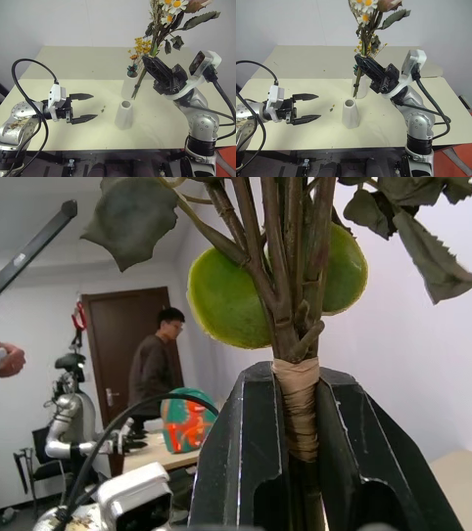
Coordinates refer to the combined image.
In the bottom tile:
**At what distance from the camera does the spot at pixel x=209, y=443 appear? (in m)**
Roughly 0.071 m from the viewpoint.

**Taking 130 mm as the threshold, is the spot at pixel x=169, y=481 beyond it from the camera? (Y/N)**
Y

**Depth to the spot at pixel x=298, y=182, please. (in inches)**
It's roughly 3.2 in from the lens.

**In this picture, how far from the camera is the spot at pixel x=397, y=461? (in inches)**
Approximately 2.5 in.

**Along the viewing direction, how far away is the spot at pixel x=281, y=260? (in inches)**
Estimated at 3.3 in.

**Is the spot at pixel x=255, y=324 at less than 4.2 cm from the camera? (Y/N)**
N

